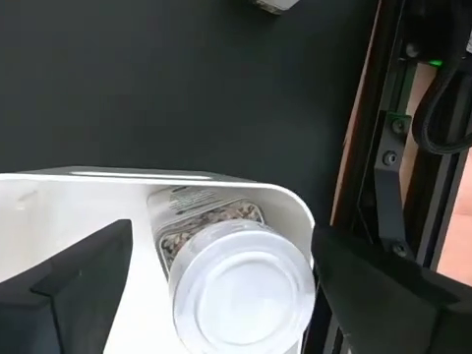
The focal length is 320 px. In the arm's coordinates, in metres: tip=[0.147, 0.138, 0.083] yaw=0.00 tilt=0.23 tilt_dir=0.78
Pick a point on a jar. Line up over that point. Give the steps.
Jar: pixel (238, 280)
Where the gripper would land: (225, 233)
Offset right in the image ≈ -0.002 m
Offset up in the image ≈ -0.007 m
Image right, in the arm's axes = (cos(yaw), sin(yaw)) = (cos(0.00), sin(0.00)) = (1.000, 0.000)
Image up, in the arm's axes = (-sin(yaw), cos(yaw)) = (0.000, 1.000)
Move = offset right × image right + offset up × image up = -0.002 × (1.000, 0.000) + (-0.007) × (0.000, 1.000) = (-0.002, -0.007) m
Target = tip + move = (0.147, 0.138) + (-0.002, -0.007) = (0.145, 0.131) m
Distance to move = √((-0.002)² + (-0.007)²) = 0.007 m
Already lined up (within 0.02 m)? 0.007 < 0.02, so yes
